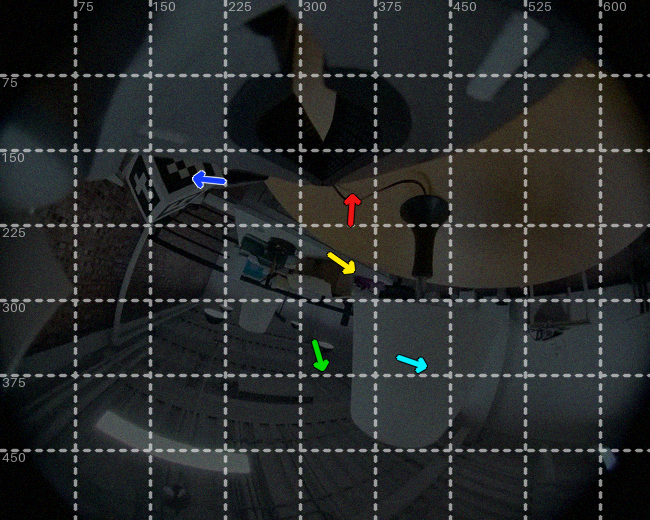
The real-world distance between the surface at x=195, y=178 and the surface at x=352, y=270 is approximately 71 cm.
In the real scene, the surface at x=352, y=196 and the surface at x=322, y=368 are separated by 490 cm, point to point.
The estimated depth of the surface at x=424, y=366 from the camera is 12 cm.
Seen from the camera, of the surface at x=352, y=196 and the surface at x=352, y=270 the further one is the surface at x=352, y=270.
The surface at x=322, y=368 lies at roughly 397 cm from the camera.
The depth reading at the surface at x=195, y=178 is 11 cm.
